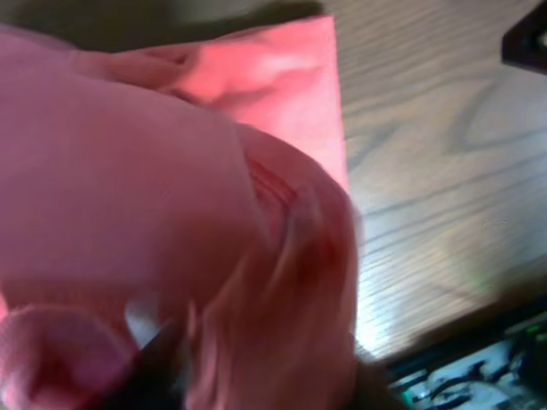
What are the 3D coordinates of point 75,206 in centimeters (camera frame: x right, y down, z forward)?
(-10.2, 0.1, 18.4)

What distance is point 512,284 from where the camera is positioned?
34.3cm

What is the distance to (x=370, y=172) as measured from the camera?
279 millimetres

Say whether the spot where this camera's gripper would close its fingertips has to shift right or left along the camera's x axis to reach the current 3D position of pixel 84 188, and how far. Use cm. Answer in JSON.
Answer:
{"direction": "left", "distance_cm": 9.0}

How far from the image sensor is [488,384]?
13.27 inches

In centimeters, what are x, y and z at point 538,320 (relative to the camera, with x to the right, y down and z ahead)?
(22.5, 9.9, 32.7)

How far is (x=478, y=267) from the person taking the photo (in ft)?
1.08

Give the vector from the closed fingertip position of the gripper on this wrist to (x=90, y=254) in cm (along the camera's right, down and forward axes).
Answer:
(-8.5, -0.9, 8.4)

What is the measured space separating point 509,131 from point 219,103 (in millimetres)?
227

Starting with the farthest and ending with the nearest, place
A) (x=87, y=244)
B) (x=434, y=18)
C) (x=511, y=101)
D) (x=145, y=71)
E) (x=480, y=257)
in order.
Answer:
(x=480, y=257) → (x=511, y=101) → (x=434, y=18) → (x=145, y=71) → (x=87, y=244)

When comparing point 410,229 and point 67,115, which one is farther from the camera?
point 410,229

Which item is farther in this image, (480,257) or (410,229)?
(480,257)

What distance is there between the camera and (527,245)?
332 mm

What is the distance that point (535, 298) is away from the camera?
35.4 centimetres

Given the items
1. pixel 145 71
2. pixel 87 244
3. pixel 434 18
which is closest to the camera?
pixel 87 244

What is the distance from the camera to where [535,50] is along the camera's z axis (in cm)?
17.9

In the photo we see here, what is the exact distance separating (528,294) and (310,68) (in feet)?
0.97

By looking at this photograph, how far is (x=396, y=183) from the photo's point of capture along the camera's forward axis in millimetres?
286

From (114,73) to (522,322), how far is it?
0.37 m

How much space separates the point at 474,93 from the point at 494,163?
5.9 centimetres

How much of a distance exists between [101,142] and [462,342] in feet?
1.09

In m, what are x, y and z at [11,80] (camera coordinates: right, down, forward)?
(-0.141, -0.067, 0.189)

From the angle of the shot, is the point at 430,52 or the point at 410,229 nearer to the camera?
the point at 430,52

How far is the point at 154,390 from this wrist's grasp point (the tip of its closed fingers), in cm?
3.6

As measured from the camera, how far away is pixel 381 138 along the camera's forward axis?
0.893 feet

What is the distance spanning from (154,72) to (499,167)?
26.8cm

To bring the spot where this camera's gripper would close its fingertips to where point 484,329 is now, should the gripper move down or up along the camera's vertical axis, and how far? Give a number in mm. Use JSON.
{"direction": "down", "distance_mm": 78}
